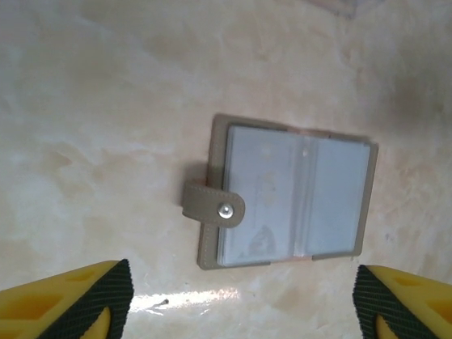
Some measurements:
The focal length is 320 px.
Query: Wider than 30cm? I mean the card holder at (x=291, y=192).
A) Yes B) No
Result: B
Query: The metal snap at (x=225, y=209) and the card holder at (x=291, y=192): distance?
A) 22.2cm B) 12.1cm C) 6.6cm D) 40.5cm
Result: C
Query: depth from camera for the card holder at (x=291, y=192)
A) 34.7cm B) 24.0cm
Result: B
